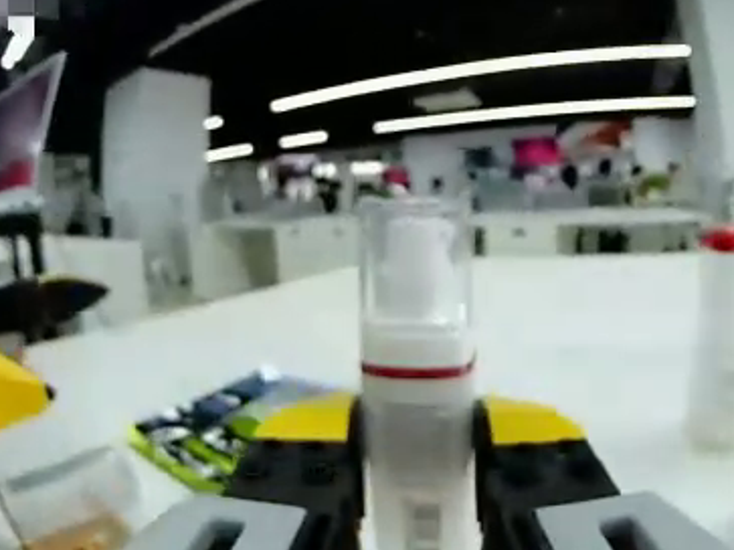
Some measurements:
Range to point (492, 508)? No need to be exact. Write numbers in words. three inches
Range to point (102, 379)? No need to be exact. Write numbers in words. fourteen inches
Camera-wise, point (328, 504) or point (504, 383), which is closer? point (328, 504)
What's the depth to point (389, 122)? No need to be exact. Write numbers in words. one hundred eighty-one inches
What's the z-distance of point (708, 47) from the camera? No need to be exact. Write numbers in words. sixty-five inches
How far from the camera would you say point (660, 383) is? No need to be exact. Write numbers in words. eleven inches
